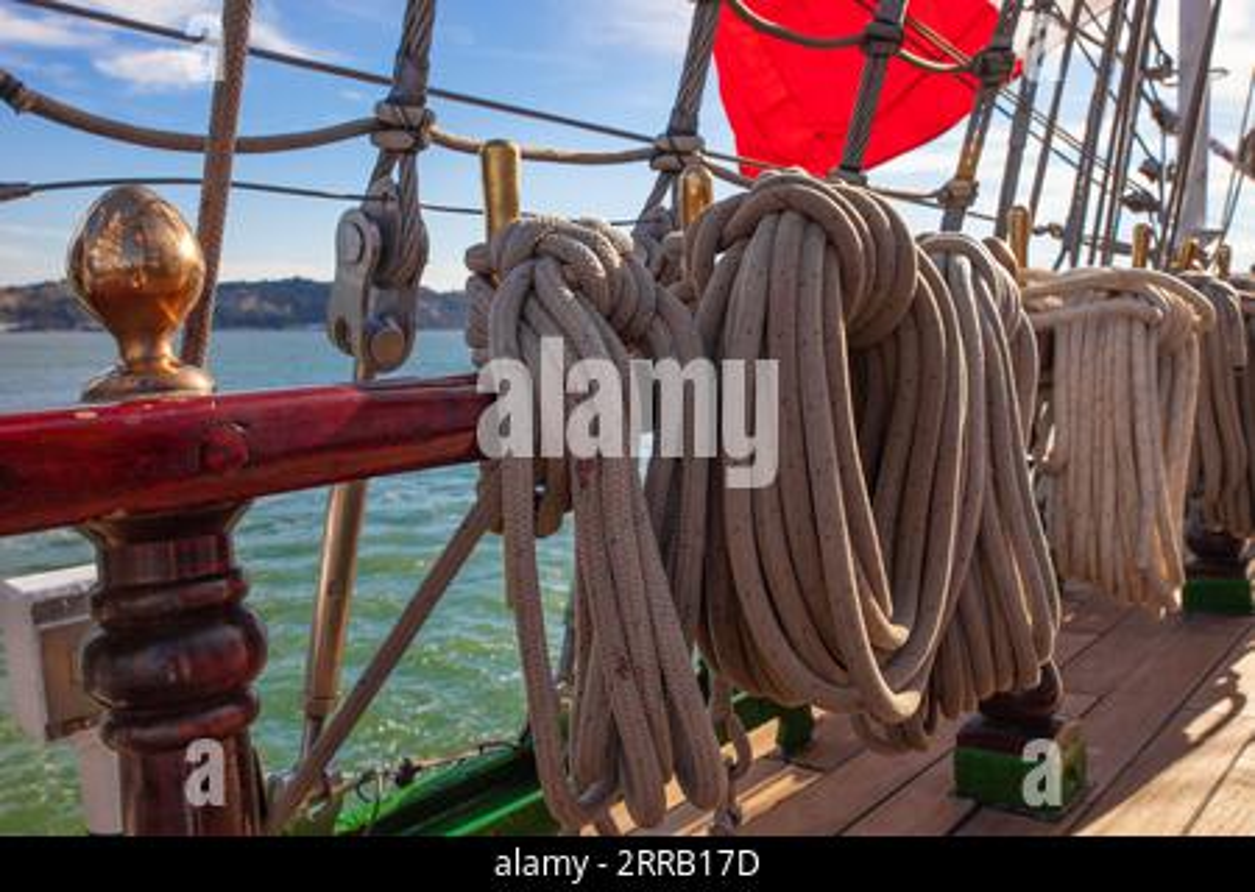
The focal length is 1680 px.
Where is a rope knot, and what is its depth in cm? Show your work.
Pixel: (584, 268)
Opposite edges: (506, 229), (656, 305)
Span in the image = √((656 - 506)² + (305 - 229)²) = 168 px
Real span ≈ 16.9 cm
Depth = focal length × real span / span in the image = 1680 × 16.9 / 168 = 169.0 cm
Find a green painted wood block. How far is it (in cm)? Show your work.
Pixel: (1022, 767)
Opposite edges: (955, 759), (1086, 776)
Span in the image = √((1086 - 955)² + (776 - 759)²) = 132 px
Real span ≈ 19.8 cm
Depth = focal length × real span / span in the image = 1680 × 19.8 / 132 = 252.0 cm
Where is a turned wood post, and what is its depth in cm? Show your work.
Pixel: (165, 556)
Opposite edges: (132, 188), (193, 834)
Span in the image = √((193 - 132)² + (834 - 188)²) = 649 px
Real span ≈ 56.1 cm
Depth = focal length × real span / span in the image = 1680 × 56.1 / 649 = 145.2 cm
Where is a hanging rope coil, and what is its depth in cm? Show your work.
Pixel: (612, 533)
Opposite edges: (556, 221), (640, 823)
Span in the image = √((640 - 556)² + (823 - 221)²) = 608 px
Real span ≈ 59.5 cm
Depth = focal length × real span / span in the image = 1680 × 59.5 / 608 = 164.4 cm
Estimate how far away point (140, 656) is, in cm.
142.7
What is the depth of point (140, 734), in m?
1.44
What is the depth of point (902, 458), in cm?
191.6
